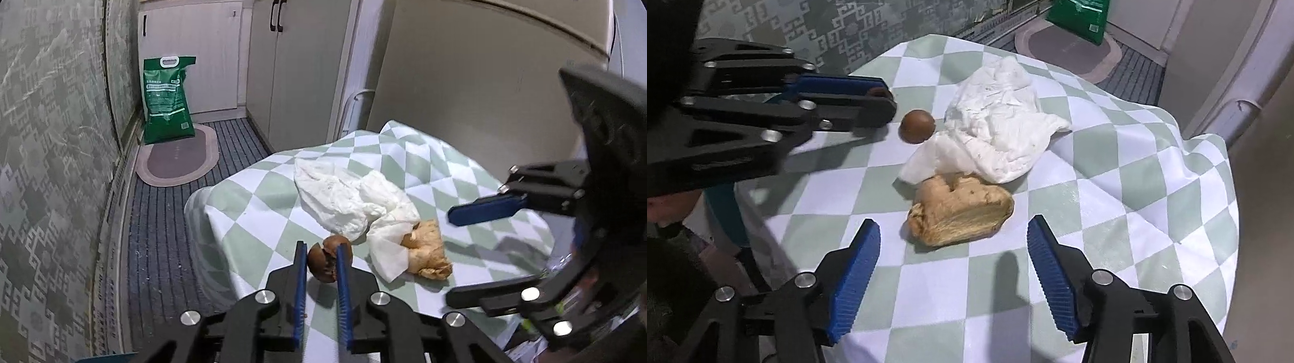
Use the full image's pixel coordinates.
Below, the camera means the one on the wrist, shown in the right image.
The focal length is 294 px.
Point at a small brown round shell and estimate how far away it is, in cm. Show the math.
Pixel: (917, 126)
Opposite edges: (912, 143), (923, 110)
Size in the image = sqrt((923 - 912)^2 + (143 - 110)^2) = 35 px
Real size: about 2.0 cm
Depth = focal length * real size / size in the image = 294 * 2.0 / 35 = 16.8 cm
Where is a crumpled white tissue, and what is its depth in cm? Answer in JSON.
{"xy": [1002, 119], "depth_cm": 16.0}
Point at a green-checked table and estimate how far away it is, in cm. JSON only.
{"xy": [1121, 252], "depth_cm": 12.5}
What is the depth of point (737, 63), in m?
0.13
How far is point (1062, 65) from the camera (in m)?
0.96
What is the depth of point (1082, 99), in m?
0.18
